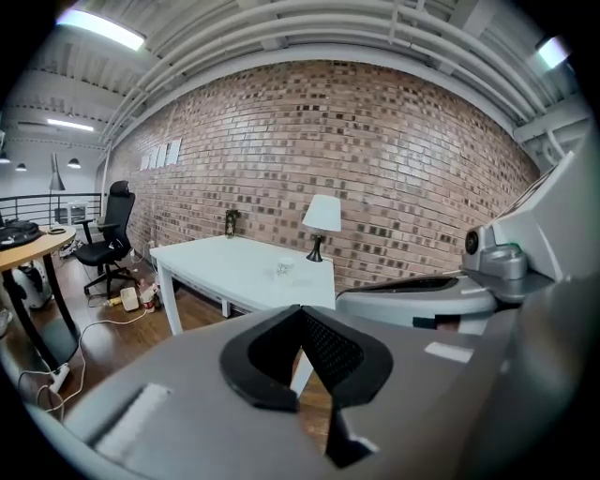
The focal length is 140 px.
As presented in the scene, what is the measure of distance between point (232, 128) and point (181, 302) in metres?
1.727

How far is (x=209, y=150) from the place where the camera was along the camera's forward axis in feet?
3.361

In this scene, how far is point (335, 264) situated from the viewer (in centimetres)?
92.0

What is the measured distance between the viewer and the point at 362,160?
802mm

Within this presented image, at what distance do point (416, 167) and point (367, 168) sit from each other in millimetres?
355

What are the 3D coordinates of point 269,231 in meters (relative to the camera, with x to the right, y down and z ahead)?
(-0.214, -0.052, 0.989)

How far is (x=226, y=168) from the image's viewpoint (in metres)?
1.007

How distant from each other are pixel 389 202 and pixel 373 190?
12.7cm

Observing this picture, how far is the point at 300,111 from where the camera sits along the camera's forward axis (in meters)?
0.831

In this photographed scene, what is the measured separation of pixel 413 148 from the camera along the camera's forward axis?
0.713 m

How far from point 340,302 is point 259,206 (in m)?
0.988

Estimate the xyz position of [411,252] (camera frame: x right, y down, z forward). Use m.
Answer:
(0.750, 0.097, 0.808)

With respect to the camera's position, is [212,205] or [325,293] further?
[212,205]

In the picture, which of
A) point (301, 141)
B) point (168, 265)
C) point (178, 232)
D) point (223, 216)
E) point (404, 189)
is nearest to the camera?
point (168, 265)

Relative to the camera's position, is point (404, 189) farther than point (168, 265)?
Yes

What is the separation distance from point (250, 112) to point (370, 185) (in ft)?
3.630

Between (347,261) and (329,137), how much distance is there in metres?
0.841

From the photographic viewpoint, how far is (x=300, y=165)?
2.910 ft

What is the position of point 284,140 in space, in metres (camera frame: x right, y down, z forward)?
(-0.108, -0.699, 0.885)

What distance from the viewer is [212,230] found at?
110.6 cm

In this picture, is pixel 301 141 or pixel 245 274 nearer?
pixel 245 274

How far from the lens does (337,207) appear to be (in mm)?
719

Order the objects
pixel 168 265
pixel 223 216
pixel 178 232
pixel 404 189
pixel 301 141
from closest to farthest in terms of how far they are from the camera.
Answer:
1. pixel 168 265
2. pixel 404 189
3. pixel 301 141
4. pixel 223 216
5. pixel 178 232
